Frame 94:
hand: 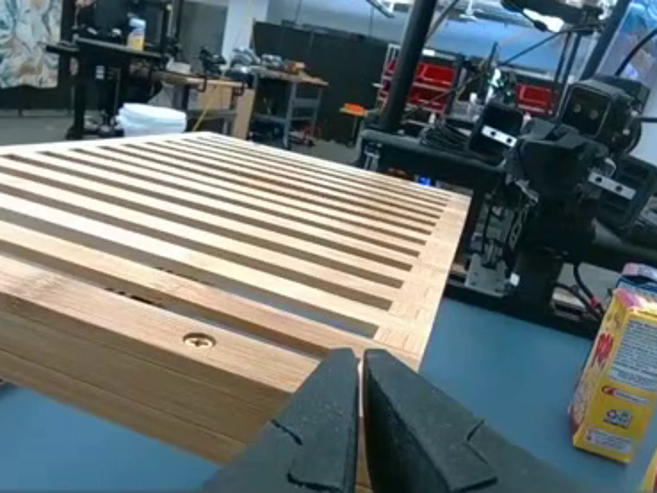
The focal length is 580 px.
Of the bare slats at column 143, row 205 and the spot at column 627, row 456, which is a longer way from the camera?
The spot at column 627, row 456.
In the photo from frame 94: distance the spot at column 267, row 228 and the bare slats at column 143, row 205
5.7 cm.
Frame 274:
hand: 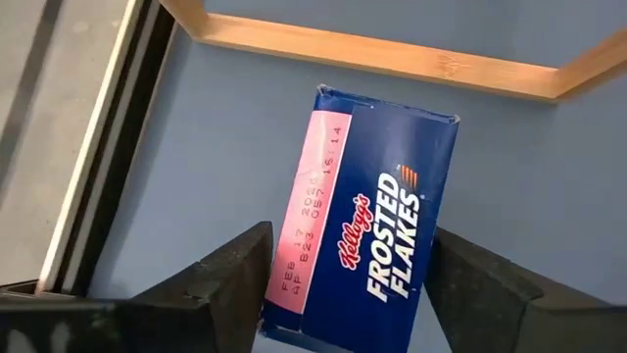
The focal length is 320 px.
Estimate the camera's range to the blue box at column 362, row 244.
8.4 cm.
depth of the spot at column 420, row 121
8.7 cm.
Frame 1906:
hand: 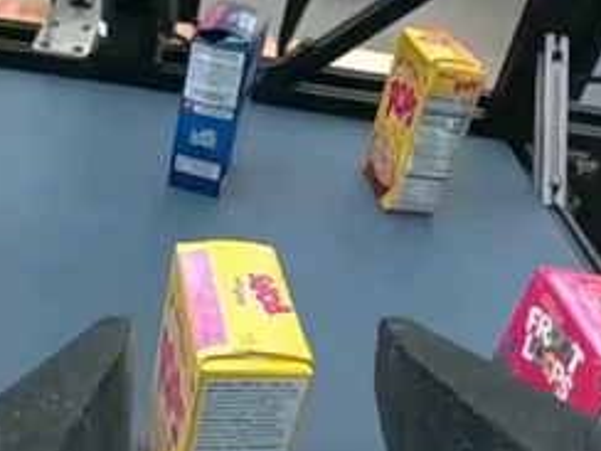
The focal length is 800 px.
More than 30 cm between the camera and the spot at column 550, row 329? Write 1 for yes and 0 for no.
1
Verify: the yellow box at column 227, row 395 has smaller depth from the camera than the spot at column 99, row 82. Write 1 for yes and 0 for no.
1
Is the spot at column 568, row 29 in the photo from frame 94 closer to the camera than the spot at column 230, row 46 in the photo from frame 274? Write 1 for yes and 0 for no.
0
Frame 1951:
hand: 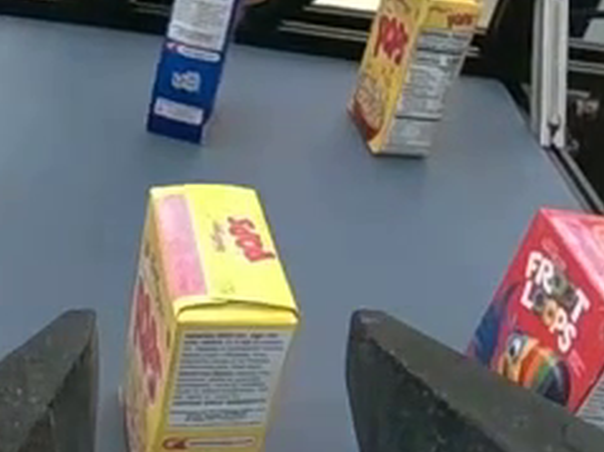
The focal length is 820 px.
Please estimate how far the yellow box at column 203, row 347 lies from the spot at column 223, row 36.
30.5 cm.
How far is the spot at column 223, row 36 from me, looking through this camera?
52.6 cm.
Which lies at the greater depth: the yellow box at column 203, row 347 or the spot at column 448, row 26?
The spot at column 448, row 26.
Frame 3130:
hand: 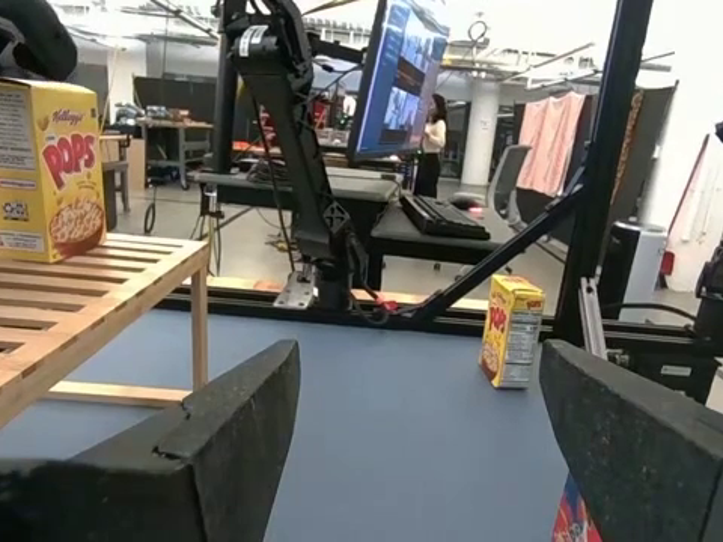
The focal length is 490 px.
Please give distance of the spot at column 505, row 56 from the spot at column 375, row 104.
434.3 cm.
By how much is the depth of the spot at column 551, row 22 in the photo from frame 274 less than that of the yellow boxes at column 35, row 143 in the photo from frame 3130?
11.9 cm.
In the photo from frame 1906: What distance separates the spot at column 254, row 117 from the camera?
71.1 cm.
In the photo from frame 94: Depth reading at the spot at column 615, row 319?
46.7 cm.
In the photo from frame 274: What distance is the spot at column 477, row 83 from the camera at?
20.3 cm.
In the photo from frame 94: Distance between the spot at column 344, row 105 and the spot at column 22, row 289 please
643.2 cm.
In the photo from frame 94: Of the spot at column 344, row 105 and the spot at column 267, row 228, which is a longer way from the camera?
The spot at column 344, row 105.
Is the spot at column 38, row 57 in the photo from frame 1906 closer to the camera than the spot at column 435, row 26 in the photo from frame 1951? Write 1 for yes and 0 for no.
0
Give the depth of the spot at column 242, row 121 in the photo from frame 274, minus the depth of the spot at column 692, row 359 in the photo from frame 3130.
-48.7 cm.
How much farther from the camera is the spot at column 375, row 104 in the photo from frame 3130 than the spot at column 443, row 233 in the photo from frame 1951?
45.4 cm.
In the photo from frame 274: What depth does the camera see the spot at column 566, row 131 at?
20.2 cm.
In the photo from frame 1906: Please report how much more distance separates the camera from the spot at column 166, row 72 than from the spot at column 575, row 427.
62.9 cm.
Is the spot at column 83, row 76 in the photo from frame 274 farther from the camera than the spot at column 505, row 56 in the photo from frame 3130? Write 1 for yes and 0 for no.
0
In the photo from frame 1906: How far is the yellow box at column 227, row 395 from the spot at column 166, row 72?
48.0 cm.
